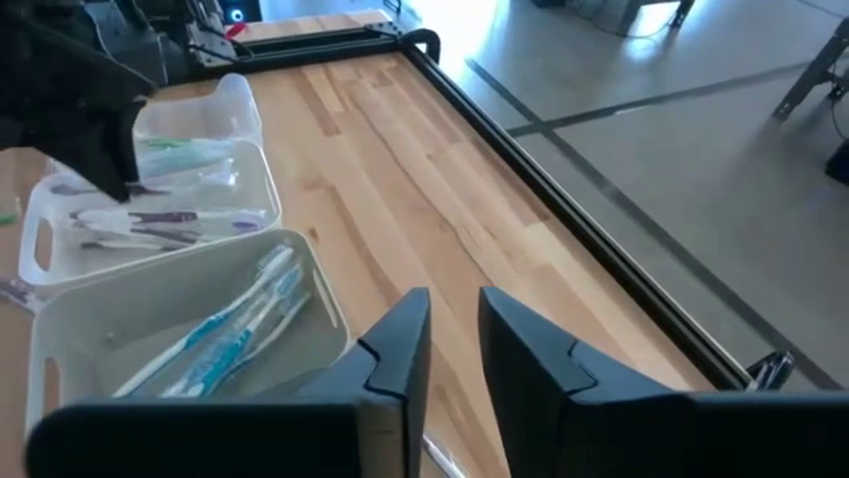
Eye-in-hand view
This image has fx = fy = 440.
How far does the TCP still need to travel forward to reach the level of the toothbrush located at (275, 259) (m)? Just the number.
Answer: 0.231
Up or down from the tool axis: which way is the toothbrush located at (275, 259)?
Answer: down
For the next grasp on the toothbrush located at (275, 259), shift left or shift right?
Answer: left
